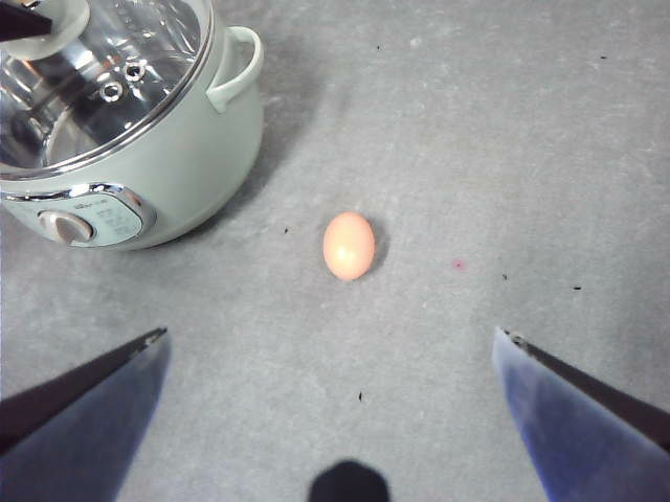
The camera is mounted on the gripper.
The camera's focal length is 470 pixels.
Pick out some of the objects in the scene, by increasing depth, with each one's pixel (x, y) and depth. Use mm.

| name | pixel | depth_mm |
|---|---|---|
| brown egg | [349, 240] | 374 |
| light green electric cooker | [128, 123] | 457 |

